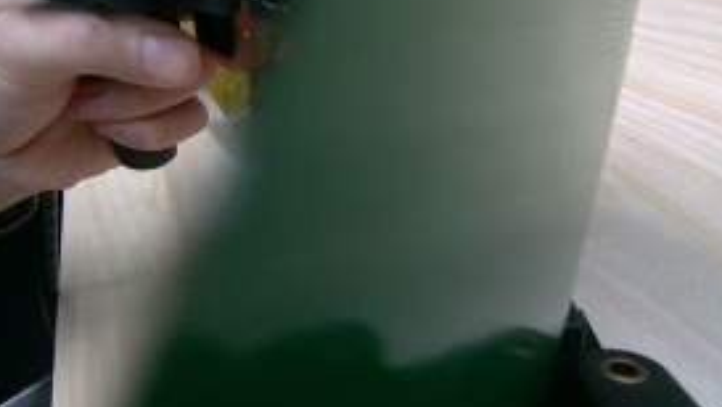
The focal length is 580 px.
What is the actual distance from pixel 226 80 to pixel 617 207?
0.21 meters

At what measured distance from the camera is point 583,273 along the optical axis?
206 millimetres

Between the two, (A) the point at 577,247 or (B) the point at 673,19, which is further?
(B) the point at 673,19

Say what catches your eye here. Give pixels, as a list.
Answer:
- bag (429, 181)

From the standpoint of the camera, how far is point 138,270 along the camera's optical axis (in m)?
0.34

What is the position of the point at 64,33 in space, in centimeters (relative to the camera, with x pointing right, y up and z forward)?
(-8.9, 5.1, 18.5)

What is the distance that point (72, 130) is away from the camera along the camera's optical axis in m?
0.24

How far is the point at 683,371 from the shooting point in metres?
0.16

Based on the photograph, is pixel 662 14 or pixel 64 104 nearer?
pixel 64 104

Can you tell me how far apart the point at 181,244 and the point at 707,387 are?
282 millimetres

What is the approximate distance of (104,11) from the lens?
0.597ft

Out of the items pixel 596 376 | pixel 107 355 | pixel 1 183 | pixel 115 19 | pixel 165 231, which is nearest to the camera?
pixel 596 376

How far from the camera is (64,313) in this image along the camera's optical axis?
345 mm

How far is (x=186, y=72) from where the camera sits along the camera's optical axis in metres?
0.19

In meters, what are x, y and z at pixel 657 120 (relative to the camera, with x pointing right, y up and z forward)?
(0.136, 0.038, 0.252)

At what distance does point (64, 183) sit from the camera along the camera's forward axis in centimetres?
24.4

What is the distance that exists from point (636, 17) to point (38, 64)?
0.30 metres

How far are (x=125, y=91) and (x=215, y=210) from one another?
15.4 cm
